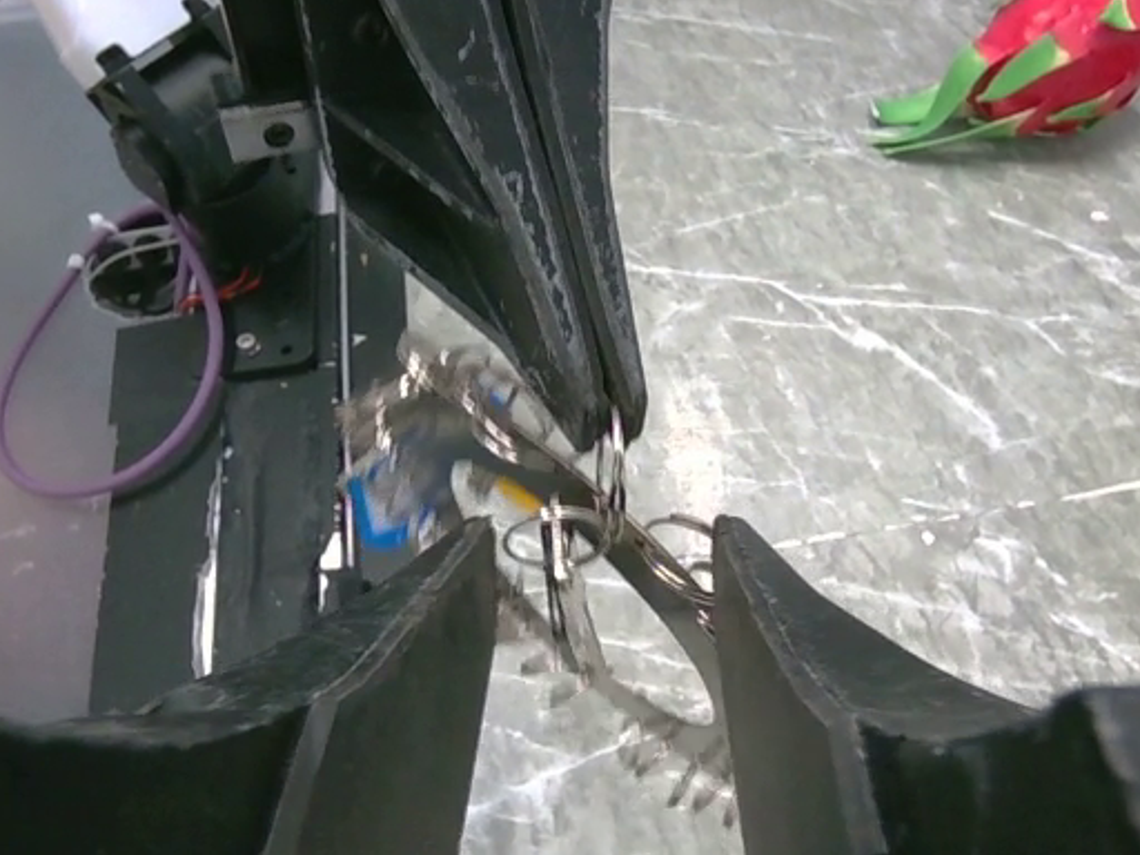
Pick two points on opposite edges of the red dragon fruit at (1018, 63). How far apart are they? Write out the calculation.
Actual size ≈ 8.7 cm
Edges: (988, 26), (1074, 132)
Apparent size = √((1074 − 988)² + (132 − 26)²) = 136 px
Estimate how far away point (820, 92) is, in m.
0.603
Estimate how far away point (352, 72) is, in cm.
15.6
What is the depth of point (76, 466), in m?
0.463
